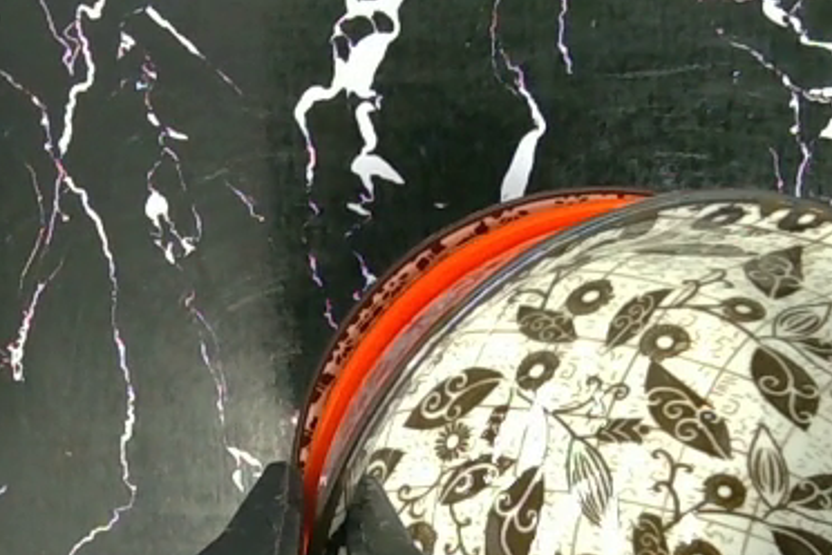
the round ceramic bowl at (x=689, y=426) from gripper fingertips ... 7 centimeters
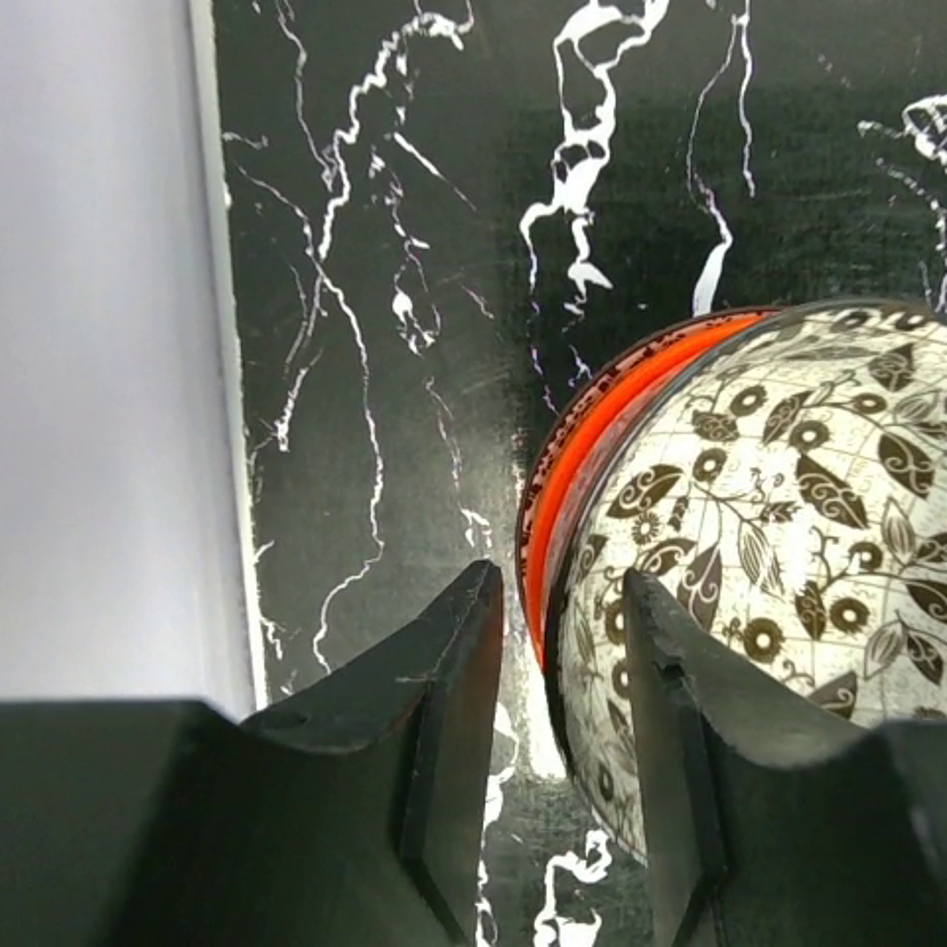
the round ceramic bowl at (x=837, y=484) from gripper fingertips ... 7 centimeters
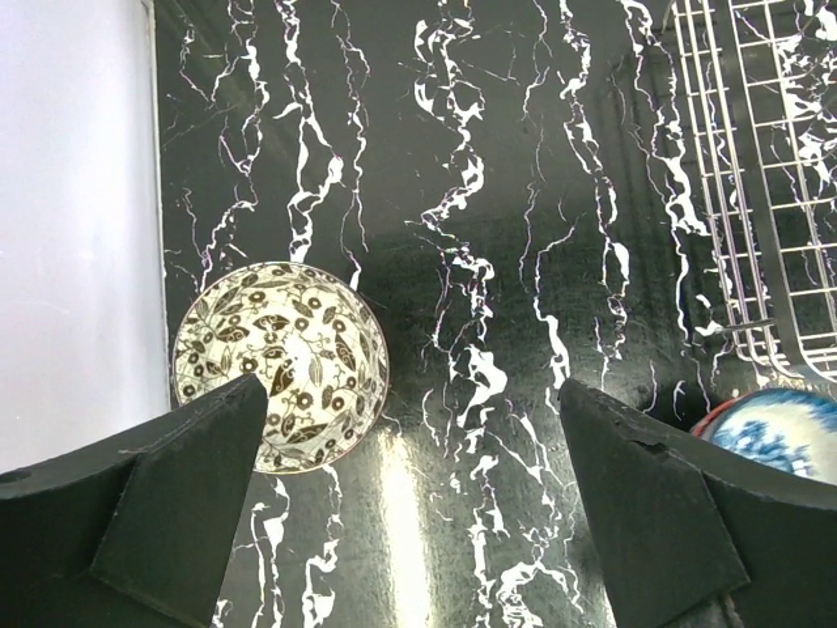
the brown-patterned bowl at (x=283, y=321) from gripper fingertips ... 19 centimeters
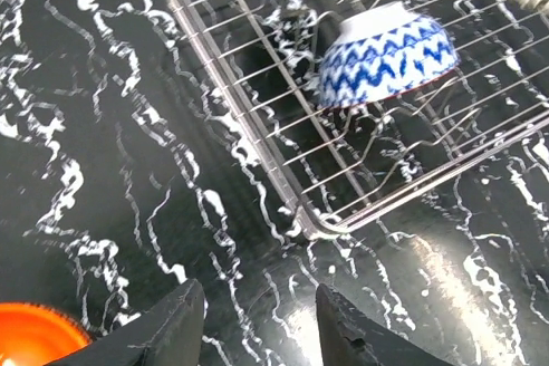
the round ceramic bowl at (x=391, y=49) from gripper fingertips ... 25 centimeters
